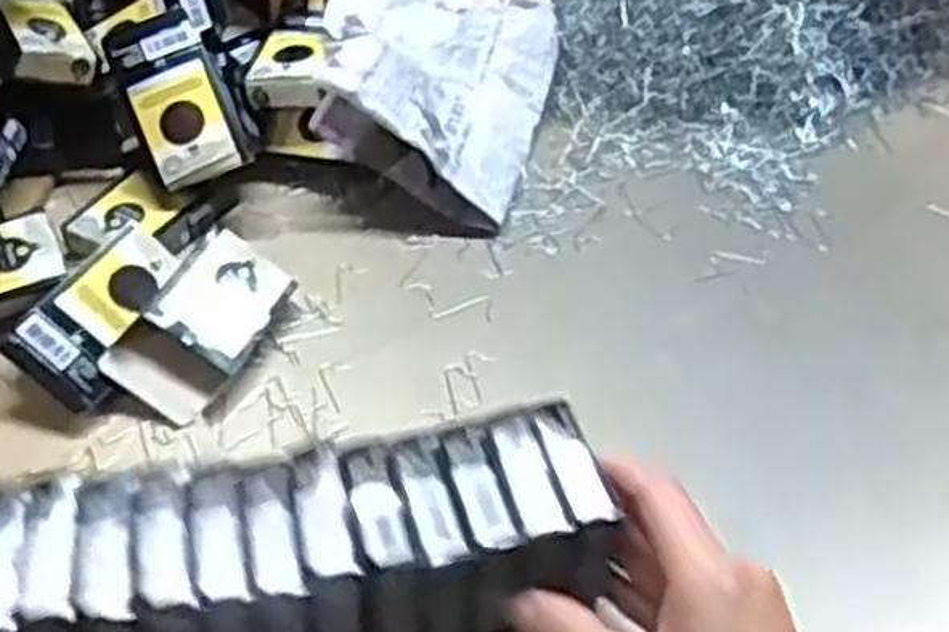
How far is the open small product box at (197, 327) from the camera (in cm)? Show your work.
Endpoints: (262, 256), (138, 401)
Physical span ≈ 9.9 cm
Span in the image = √((262 − 138)² + (401 − 256)²) = 191 px
Focal length ≈ 1070 px
Depth = focal length × physical span / span in the image = 1070 × 9.9 / 191 = 55.5 cm
